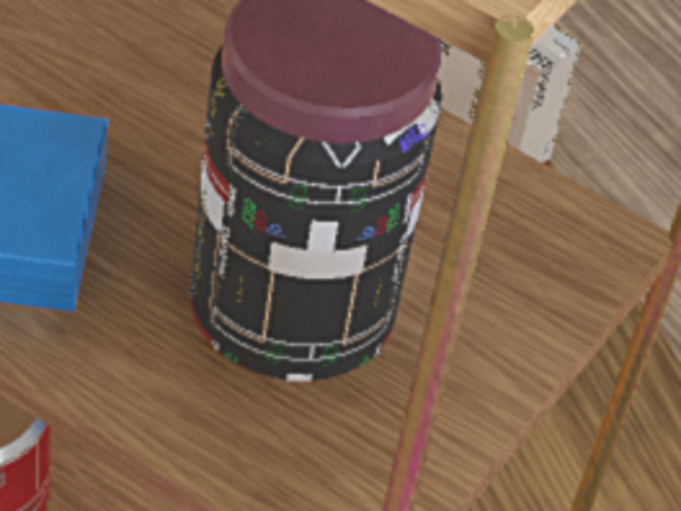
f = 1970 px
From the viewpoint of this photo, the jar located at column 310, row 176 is 0.62 meters away.
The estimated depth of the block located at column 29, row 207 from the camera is 0.70 meters.
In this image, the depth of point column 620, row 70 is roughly 2.57 meters.
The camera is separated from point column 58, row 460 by 0.97 meters.
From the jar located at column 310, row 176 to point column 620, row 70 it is 2.00 meters.
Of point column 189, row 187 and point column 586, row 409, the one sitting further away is point column 586, row 409.
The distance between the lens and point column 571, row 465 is 1.02 meters.
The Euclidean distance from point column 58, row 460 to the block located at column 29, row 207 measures 0.29 meters.
